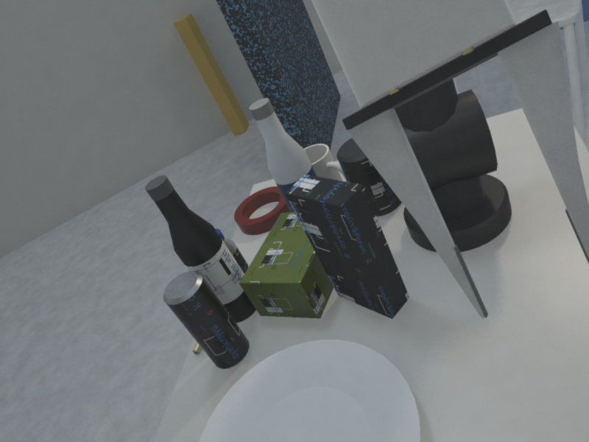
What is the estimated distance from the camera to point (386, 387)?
1.670 feet

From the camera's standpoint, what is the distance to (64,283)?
2528 millimetres

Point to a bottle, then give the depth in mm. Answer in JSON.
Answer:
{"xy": [202, 249], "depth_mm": 635}

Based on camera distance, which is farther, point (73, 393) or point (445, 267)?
point (73, 393)

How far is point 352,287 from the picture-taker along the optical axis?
2.018ft

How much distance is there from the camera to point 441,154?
0.57 m

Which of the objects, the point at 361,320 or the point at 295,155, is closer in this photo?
the point at 361,320

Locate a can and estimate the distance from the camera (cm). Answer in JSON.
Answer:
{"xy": [206, 319], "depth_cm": 59.3}

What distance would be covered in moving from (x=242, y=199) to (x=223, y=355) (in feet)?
6.08

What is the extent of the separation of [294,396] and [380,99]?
16.56 inches

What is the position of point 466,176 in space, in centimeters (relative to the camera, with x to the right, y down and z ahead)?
(20.5, -5.3, 59.4)

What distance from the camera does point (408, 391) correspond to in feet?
1.60

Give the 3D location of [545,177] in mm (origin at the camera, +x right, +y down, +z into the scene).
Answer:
(342, -59, 678)

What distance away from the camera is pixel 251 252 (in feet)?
2.73

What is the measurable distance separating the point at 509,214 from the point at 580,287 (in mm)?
137

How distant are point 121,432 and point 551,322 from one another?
144.4 centimetres

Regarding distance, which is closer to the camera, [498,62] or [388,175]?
[388,175]

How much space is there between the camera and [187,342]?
177.5cm

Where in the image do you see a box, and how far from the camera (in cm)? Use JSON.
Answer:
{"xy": [287, 274], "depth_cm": 63.3}

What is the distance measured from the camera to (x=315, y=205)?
539mm
